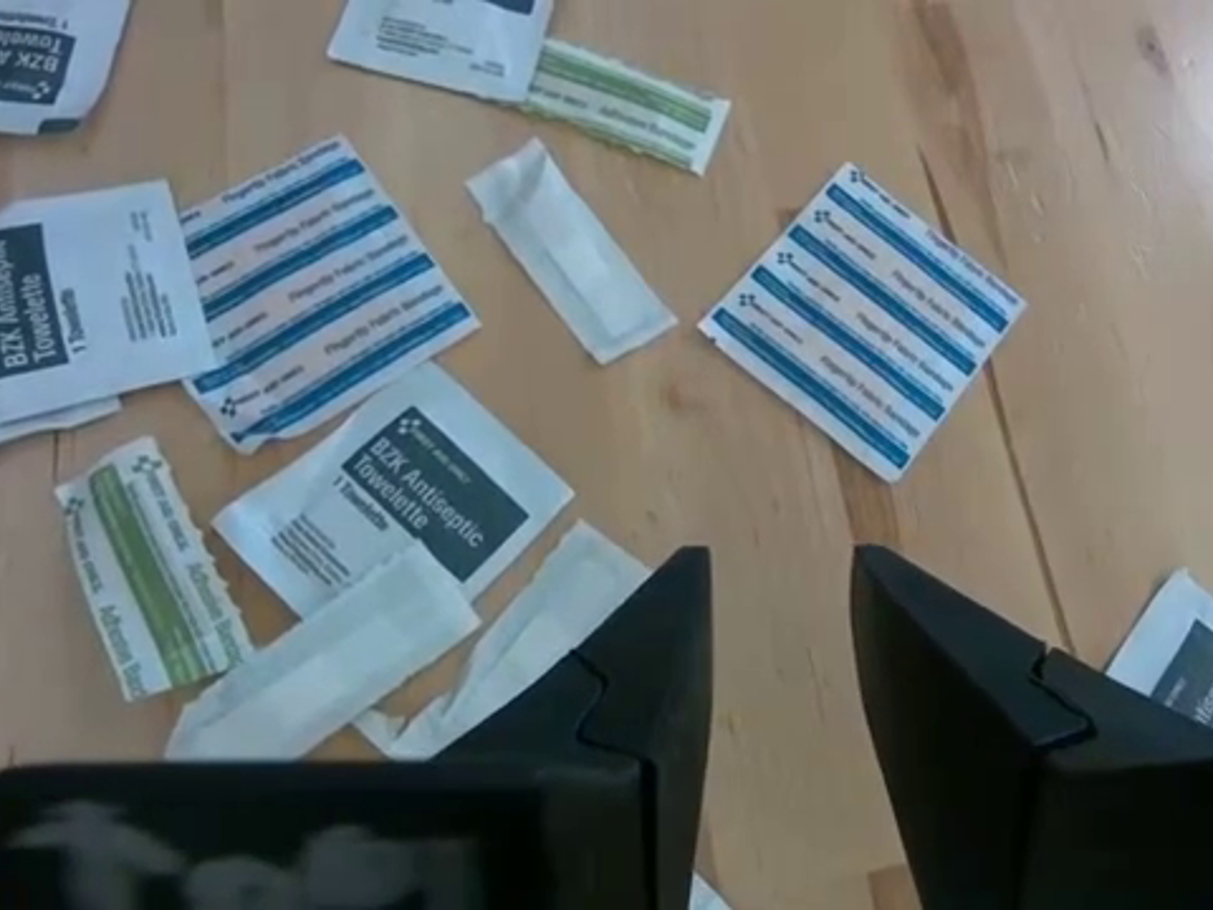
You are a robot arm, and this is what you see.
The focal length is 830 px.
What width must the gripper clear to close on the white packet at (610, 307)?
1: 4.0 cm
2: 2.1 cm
2
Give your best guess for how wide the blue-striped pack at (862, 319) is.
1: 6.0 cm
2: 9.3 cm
1
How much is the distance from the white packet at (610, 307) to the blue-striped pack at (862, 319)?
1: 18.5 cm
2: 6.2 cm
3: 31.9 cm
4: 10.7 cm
2
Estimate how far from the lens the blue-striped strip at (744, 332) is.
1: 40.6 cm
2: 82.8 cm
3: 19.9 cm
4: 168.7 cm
3
